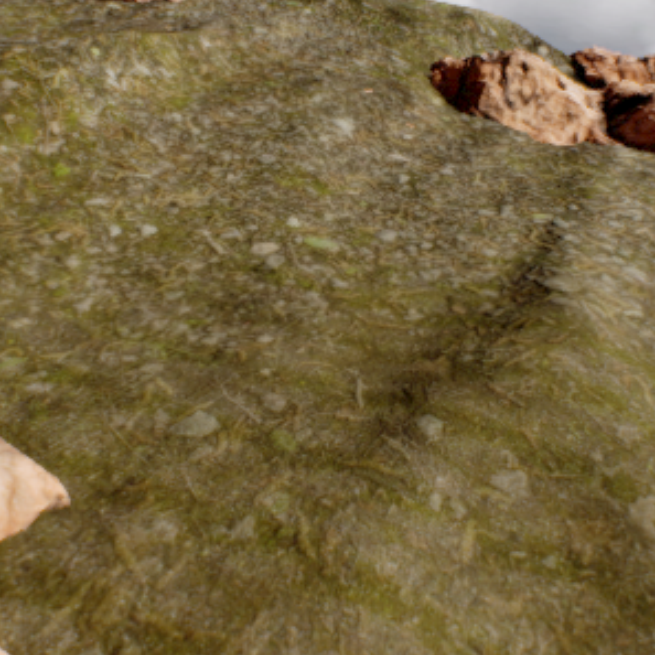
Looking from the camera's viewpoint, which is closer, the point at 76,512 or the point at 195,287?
the point at 76,512

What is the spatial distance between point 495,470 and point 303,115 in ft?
110

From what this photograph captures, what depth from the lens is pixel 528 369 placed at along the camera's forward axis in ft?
75.4

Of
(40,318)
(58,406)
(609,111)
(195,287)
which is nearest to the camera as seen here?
(58,406)

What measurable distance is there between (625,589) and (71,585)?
1187 cm

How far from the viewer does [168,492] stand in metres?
18.2

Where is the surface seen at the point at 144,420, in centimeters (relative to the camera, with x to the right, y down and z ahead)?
(-528, 251, 2108)

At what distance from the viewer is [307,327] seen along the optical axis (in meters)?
26.3

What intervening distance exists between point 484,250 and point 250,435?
56.4 ft

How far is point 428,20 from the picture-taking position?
239 ft

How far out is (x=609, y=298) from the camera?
2793cm

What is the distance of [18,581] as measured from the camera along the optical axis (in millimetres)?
15691

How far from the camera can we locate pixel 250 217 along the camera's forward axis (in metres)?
34.9

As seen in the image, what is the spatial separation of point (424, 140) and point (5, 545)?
3844 centimetres

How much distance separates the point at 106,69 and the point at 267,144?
1200cm

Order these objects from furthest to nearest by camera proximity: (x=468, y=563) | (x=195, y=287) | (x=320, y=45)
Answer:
(x=320, y=45) > (x=195, y=287) > (x=468, y=563)

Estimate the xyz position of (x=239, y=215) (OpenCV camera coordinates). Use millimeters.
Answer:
(-4419, -5825, 35031)

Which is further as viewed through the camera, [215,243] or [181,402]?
[215,243]

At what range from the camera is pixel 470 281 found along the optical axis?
99.3 ft

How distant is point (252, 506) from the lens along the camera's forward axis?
58.2 feet

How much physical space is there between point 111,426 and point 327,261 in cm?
1372

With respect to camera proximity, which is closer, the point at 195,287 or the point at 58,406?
the point at 58,406

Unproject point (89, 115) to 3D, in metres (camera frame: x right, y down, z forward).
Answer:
(-13.73, -12.36, 39.52)
